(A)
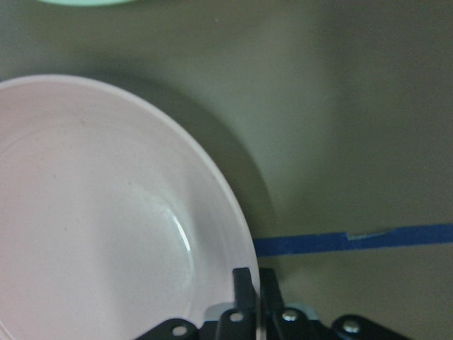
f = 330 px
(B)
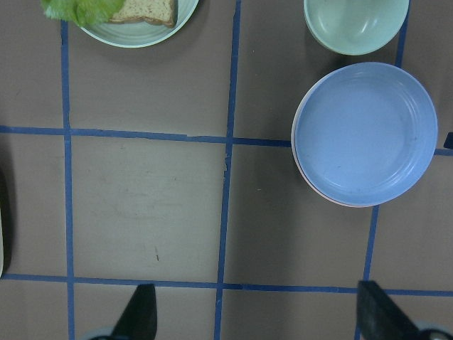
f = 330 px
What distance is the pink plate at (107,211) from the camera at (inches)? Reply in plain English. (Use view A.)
It's about 7.5 inches away.
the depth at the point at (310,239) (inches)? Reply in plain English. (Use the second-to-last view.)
Roughly 6.9 inches.
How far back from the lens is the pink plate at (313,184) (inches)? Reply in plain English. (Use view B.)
It's 19.0 inches away.
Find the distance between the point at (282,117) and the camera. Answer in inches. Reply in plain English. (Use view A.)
Depth: 6.6 inches.
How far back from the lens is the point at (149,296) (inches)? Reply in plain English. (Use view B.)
Its depth is about 5.3 inches.
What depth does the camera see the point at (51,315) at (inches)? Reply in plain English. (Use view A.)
It's 8.0 inches away.
